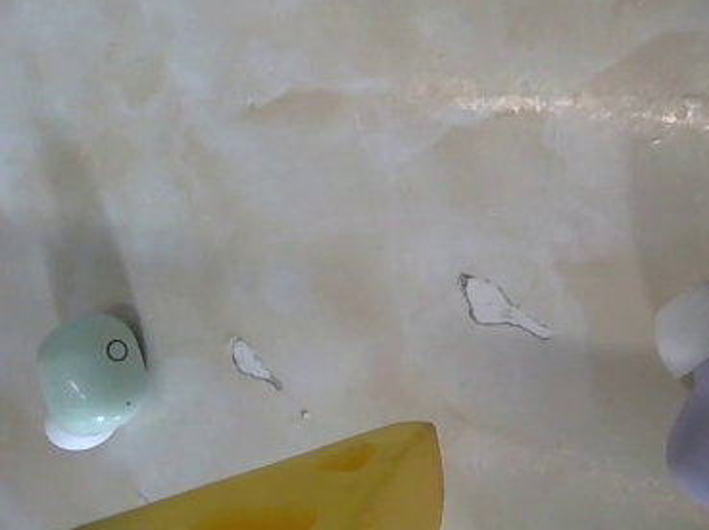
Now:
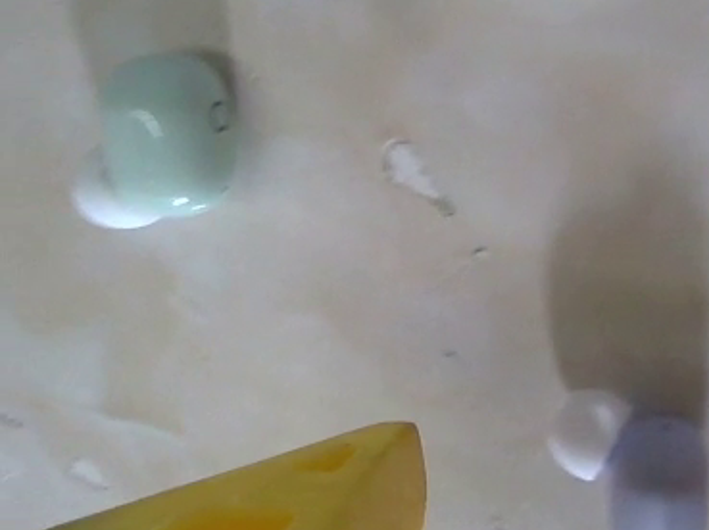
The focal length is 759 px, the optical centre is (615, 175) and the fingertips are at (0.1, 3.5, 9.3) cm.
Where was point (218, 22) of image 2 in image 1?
[124, 283]
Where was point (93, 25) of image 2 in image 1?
[65, 305]
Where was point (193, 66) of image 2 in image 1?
[99, 319]
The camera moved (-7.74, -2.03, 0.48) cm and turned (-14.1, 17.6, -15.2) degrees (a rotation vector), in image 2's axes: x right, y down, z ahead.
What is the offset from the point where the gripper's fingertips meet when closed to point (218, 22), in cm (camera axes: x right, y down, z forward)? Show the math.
Same point in image 1: (124, 283)
Lens distortion: small
Without the rotation = (124, 283) rotated by (14.1, -17.6, 15.2) degrees = (-308, -117)
Shift in x = -308 - 218 = -526 px
Pixels from centre = -308 - 615 = -923 px
Depth = (focal length * move right - pixels from centre * move ahead) / shift = (759 * (-7.74) - (-923) * 0.48) / (-526) = (-5874.66 - (-443.04)) / (-526) = -5431.62 / (-526) = 10.3 cm
Right of the camera = (x - centre x) * depth / focal length = (218 - 615) * 10.3 / 759 = -5.4 cm
Down from the camera = (y - centre y) * depth / focal length = (22 - 175) * 10.3 / 759 = -2.1 cm
From the fingertips = (right, down, depth) - fingertips = (-5.4, -2.1, 10.3) - (0.1, 3.5, 9.3) = (-5.5, -5.6, 1.0) cm
Is that point where the fingertips would close? no
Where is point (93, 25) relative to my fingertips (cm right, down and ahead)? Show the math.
Same point in image 1: (65, 305)
Lens distortion: small
Without the rotation = (65, 305) rotated by (14.1, -17.6, 15.2) degrees = (-418, -115)
Shift in x = -418 - 93 = -511 px
Pixels from centre = -418 - 615 = -1033 px
Depth = (focal length * move right - pixels from centre * move ahead) / shift = (759 * (-7.74) - (-1033) * 0.48) / (-511) = (-5874.66 - (-495.84)) / (-511) = -5378.82 / (-511) = 10.5 cm
Right of the camera = (x - centre x) * depth / focal length = (93 - 615) * 10.5 / 759 = -7.2 cm
Down from the camera = (y - centre y) * depth / focal length = (25 - 175) * 10.5 / 759 = -2.1 cm
From the fingertips = (right, down, depth) - fingertips = (-7.2, -2.1, 10.5) - (0.1, 3.5, 9.3) = (-7.3, -5.6, 1.2) cm
Is that point where the fingertips would close? no
